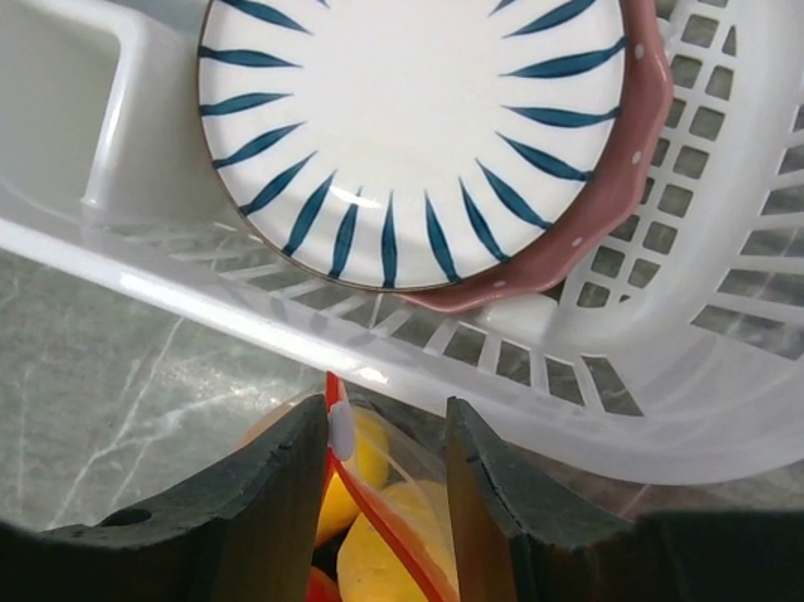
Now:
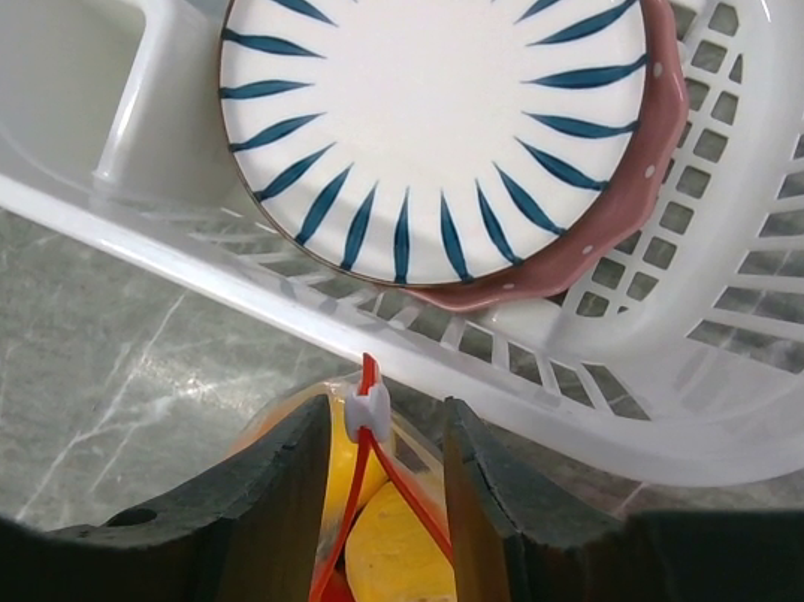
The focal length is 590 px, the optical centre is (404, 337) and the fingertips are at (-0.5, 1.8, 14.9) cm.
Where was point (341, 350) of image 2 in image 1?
[324, 364]
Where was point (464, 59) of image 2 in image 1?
[440, 56]
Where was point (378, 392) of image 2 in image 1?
[340, 410]
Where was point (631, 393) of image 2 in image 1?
[628, 387]
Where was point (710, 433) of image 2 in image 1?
[704, 427]
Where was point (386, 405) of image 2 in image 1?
[350, 423]
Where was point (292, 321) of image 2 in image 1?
[277, 340]
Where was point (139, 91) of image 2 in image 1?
[120, 115]
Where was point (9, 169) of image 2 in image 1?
out of view
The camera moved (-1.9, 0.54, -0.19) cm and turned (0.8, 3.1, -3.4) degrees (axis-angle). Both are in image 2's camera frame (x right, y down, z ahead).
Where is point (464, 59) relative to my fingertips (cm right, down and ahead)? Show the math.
Same point in image 1: (440, 56)
Lens distortion: small
Without the rotation = (440, 56) rotated by (-0.8, -3.1, 3.4) degrees = (424, 68)
Disparity in x = 424 - 464 = -40 px
Pixels from centre = 424 - 404 = 20 px
Depth = (focal length * move right - pixels from centre * move ahead) / disparity = (590 * (-1.9) - 20 * (-0.19)) / (-40) = (-1121 - (-3.8)) / (-40) = -1117.2 / (-40) = 27.9 cm
Right of the camera = (x - centre x) * depth / focal length = (464 - 404) * 27.9 / 590 = 2.8 cm
Down from the camera = (y - centre y) * depth / focal length = (59 - 337) * 27.9 / 590 = -13.1 cm
Offset = (right, down, depth) - fingertips = (2.8, -13.1, 27.9) - (-0.5, 1.8, 14.9) = (3.3, -14.9, 13.0) cm
Between the fingers? no
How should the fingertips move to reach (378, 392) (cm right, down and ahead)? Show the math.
Same point in image 1: (340, 410)
Lens distortion: small
Without the rotation = (340, 410) rotated by (-0.8, -3.1, 3.4) degrees = (303, 414)
Disparity in x = 303 - 378 = -75 px
Pixels from centre = 303 - 404 = -101 px
Depth = (focal length * move right - pixels from centre * move ahead) / disparity = (590 * (-1.9) - (-101) * (-0.19)) / (-75) = (-1121 - 19.19) / (-75) = -1140.19 / (-75) = 15.2 cm
Right of the camera = (x - centre x) * depth / focal length = (378 - 404) * 15.2 / 590 = -0.7 cm
Down from the camera = (y - centre y) * depth / focal length = (392 - 337) * 15.2 / 590 = 1.4 cm
Offset = (right, down, depth) - fingertips = (-0.7, 1.4, 15.2) - (-0.5, 1.8, 14.9) = (-0.2, -0.4, 0.3) cm
Between the fingers? maybe
